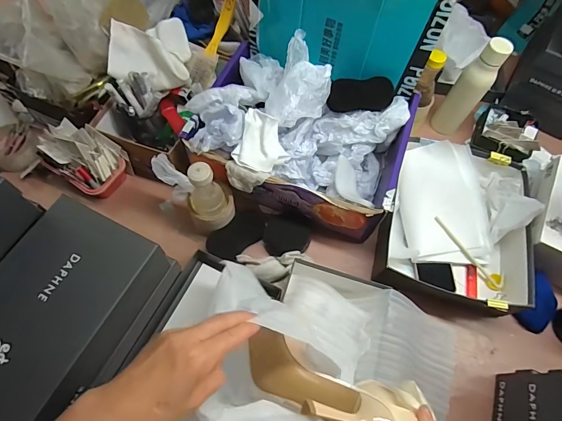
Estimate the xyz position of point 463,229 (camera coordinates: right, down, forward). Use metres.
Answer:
(0.364, 0.037, 0.705)

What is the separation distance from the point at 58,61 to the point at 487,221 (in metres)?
0.920

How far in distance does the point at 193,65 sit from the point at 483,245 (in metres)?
0.725

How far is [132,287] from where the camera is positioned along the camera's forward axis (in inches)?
19.87

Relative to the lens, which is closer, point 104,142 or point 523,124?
point 104,142

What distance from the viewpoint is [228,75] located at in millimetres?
739

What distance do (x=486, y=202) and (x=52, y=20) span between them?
97.8cm

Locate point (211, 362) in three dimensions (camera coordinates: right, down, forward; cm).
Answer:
(-6.0, 13.3, 30.7)

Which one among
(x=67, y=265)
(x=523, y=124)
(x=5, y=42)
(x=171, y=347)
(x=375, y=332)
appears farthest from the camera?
(x=523, y=124)

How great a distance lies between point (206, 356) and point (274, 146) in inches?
16.68

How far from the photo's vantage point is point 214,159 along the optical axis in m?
0.642

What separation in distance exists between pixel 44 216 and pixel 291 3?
0.559m

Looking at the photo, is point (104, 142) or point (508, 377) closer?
point (508, 377)

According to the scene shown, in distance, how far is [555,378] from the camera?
48.1 centimetres

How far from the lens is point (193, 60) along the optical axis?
80.0 centimetres

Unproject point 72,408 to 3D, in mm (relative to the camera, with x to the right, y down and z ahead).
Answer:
(-172, 163, 290)

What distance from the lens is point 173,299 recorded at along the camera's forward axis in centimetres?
65.5

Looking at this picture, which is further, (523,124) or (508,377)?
(523,124)

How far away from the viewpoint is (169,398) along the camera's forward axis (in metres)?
0.285

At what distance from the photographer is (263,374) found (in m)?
0.405

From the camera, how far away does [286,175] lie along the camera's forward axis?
2.152 ft

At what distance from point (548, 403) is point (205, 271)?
57.9 cm

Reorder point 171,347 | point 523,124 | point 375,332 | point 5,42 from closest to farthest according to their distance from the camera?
point 171,347 → point 375,332 → point 5,42 → point 523,124
